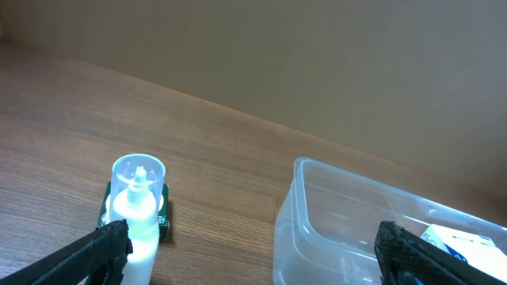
Q: how far is the green box at (164, 224) off the gripper centerline, left or right (millimeters)? Roughly is fine.
A: 90 millimetres left or so.
Q: How far forward until the jaws are level with the green box at (164, 224) (millimeters)? Roughly is fine.
A: About 126 millimetres along the axis.
